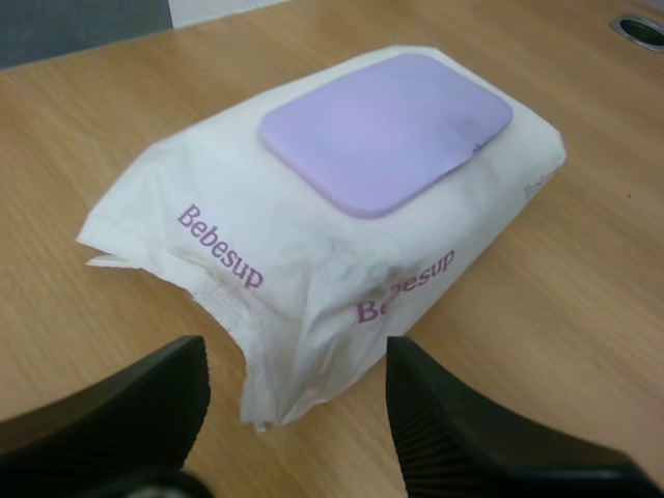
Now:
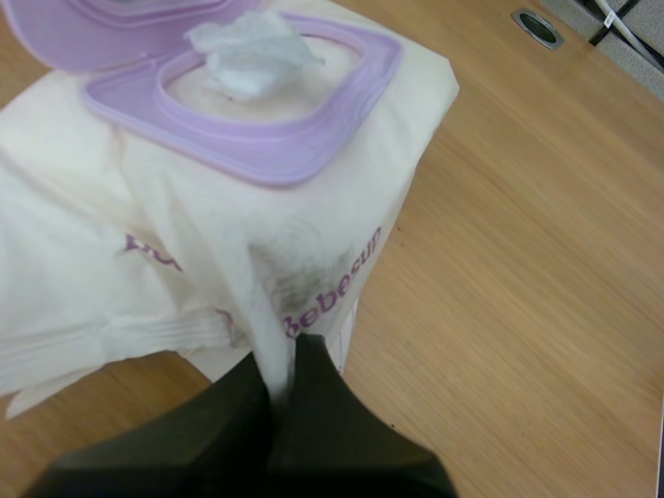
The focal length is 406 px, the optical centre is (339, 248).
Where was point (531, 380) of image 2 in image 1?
[603, 382]
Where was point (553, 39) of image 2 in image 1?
[662, 42]
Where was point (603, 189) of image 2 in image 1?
out of view
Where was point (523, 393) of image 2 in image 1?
[592, 393]
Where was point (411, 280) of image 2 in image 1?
[478, 283]
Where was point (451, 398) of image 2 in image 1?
[512, 389]
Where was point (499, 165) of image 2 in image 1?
[582, 177]
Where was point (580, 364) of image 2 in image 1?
out of view
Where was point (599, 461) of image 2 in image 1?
out of view
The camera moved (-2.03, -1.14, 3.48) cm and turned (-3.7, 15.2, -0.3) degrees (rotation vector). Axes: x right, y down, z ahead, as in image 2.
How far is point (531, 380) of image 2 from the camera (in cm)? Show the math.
In image 1: (603, 382)
Lens distortion: small
With the camera's turn undone = (603, 382) rotated by (3.7, -15.2, 0.3) degrees = (466, 340)
Disparity in x = 466 − 531 = -65 px
Pixels from centre = 466 − 339 = 127 px
Depth = (focal length × move right − pixels from centre × move ahead) ÷ disparity = (406 × (-2.03) − 127 × 3.48) ÷ (-65) = (-824.18 − 441.96) ÷ (-65) = -1266.14 ÷ (-65) = 19.5 cm
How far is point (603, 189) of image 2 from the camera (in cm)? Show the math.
In image 1: out of view, so can't triangulate
Depth ≈ 33.9 cm
